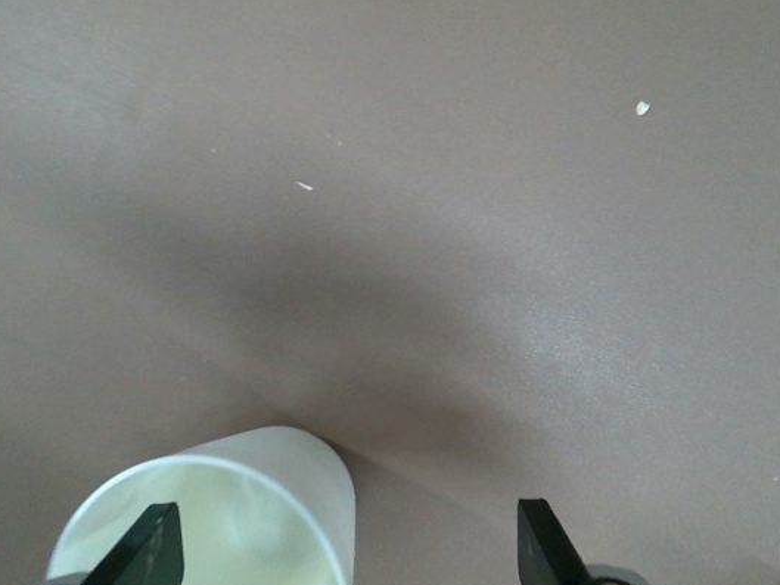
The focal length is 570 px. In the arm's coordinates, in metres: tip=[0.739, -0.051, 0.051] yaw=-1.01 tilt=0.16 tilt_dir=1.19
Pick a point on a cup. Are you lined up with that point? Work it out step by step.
Cup: at (292, 528)
Going straight down, the gripper lands at: (349, 510)
Error right in the picture ≈ -0.029 m
Error up in the picture ≈ -0.024 m
Picture right, in the arm's axes = (cos(yaw), sin(yaw)) = (cos(-1.01), sin(-1.01)) = (0.532, -0.847)
Picture up, in the arm's axes = (-sin(yaw), cos(yaw)) = (0.847, 0.532)
Move = error right × picture right + error up × picture up = -0.029 × (0.532, -0.847) + (-0.024) × (0.847, 0.532) = (-0.036, 0.012) m
New position = tip + move = (0.739, -0.051) + (-0.036, 0.012) = (0.703, -0.039) m
Length of the move = √((-0.036)² + 0.012²) = 0.038 m
Lined up (within 0.02 m)? 0.038 ≥ 0.02, so no
